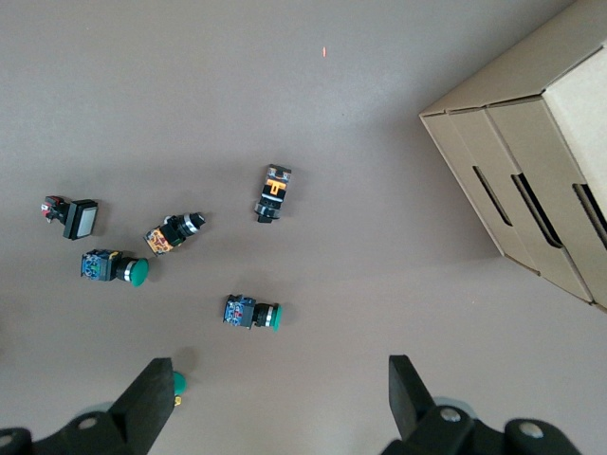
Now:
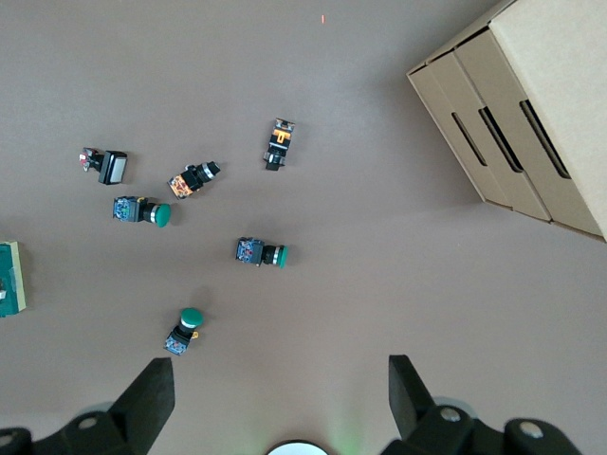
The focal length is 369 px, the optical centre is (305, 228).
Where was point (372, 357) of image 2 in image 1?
[375, 422]
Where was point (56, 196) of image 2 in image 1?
[15, 250]
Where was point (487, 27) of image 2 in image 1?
[539, 96]
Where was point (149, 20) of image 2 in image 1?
[121, 51]
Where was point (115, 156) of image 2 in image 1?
[82, 207]
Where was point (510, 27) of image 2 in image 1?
[570, 97]
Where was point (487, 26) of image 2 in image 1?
[539, 94]
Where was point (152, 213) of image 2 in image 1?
[126, 271]
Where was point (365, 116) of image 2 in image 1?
[371, 161]
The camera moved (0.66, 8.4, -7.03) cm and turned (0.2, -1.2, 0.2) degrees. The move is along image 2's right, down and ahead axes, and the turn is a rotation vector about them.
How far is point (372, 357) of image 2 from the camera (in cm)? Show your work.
Match in image 1: (375, 422)
Lens distortion: small
Without the rotation = (375, 422) rotated by (-0.2, 1.2, -0.2) degrees = (384, 424)
Disparity in y = 424 - 357 = 67 px
Pixels from centre = 424 - 228 = 196 px
Depth = (focal length × move down - pixels from centre × move ahead) / disparity = (369 × 8.4 - 196 × (-7.03)) / 67 = (3099.6 - (-1377.88)) / 67 = 4477.48 / 67 = 66.8 cm
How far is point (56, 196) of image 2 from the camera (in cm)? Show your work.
Match in image 1: (15, 250)
Lens distortion: small
Without the rotation = (15, 250) rotated by (-0.2, 1.2, -0.2) degrees = (27, 252)
Disparity in y = 252 - 196 = 56 px
Pixels from centre = 252 - 228 = 24 px
Depth = (focal length × move down - pixels from centre × move ahead) / disparity = (369 × 8.4 - 24 × (-7.03)) / 56 = (3099.6 - (-168.72)) / 56 = 3268.32 / 56 = 58.4 cm
